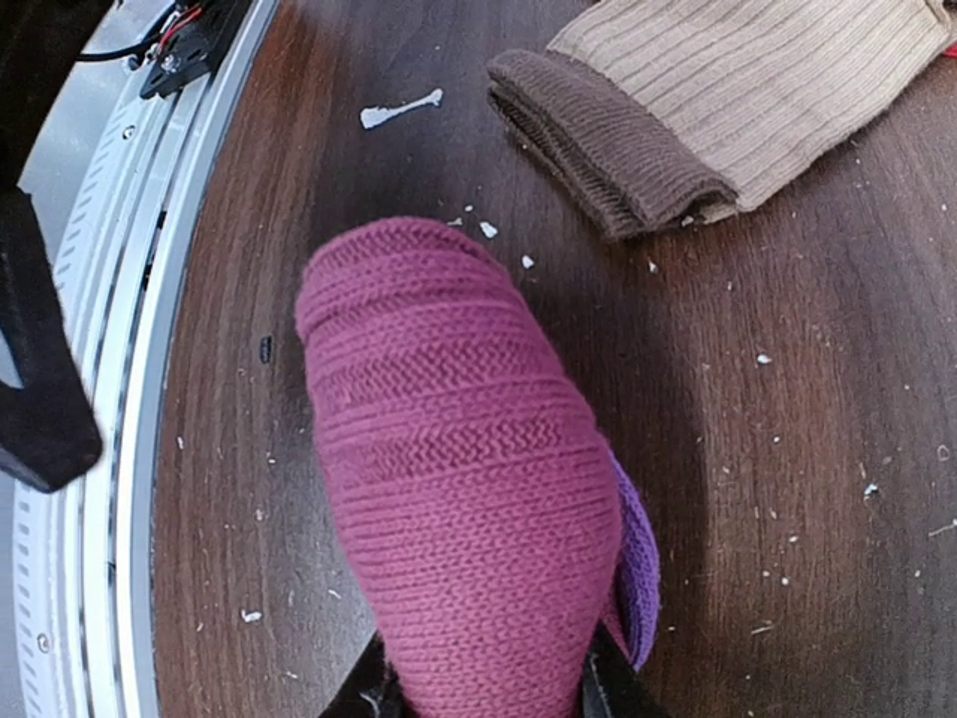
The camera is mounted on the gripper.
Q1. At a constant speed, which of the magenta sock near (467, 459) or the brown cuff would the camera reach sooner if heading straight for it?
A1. The magenta sock.

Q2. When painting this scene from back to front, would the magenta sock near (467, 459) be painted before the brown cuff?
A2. No.

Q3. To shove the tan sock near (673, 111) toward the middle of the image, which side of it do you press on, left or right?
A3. Right.

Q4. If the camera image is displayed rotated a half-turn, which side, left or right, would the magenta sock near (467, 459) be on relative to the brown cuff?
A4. Right.

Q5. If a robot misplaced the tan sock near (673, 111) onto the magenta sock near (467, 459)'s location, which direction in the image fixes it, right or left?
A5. Right.

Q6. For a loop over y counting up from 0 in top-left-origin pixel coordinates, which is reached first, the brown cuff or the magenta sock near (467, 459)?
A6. The brown cuff.

